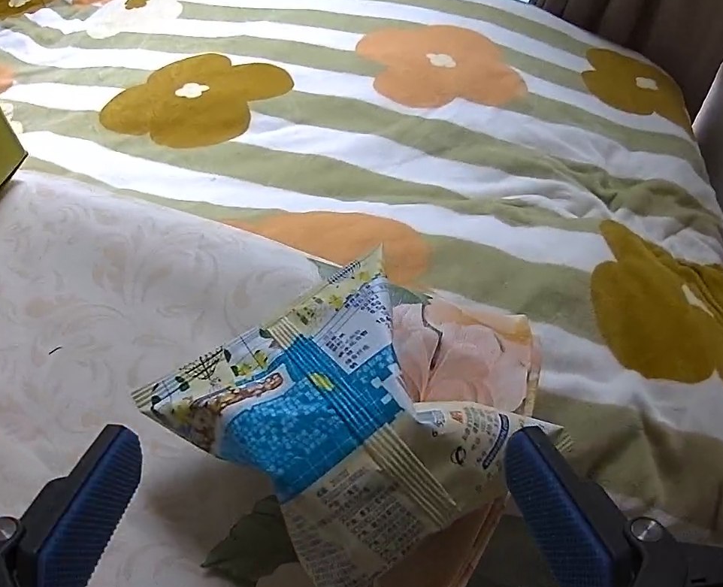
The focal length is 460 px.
[request] Point (653, 293) is how far from the camera? Use cm.
[reply] In this image, the depth of point (653, 293) is roughly 39 cm.
[request] Straight-line distance, point (434, 186) to point (314, 313)? Use cm.
[reply] Point (434, 186) and point (314, 313) are 41 cm apart.
[request] Range to point (65, 482)? Use cm.
[reply] From the lens, point (65, 482) is about 8 cm away.
[request] Is point (18, 33) more in the foreground than point (204, 169)?
[reply] no
[request] Less than 9 cm from the camera: is that where point (314, 313) is?
[reply] no
[request] Tell me the distance from the viewpoint to point (436, 413). Use cm.
[reply] In this image, the depth of point (436, 413) is roughly 13 cm.
[request] please estimate depth for point (434, 186)
Use cm.
[reply] Point (434, 186) lies at roughly 54 cm from the camera.
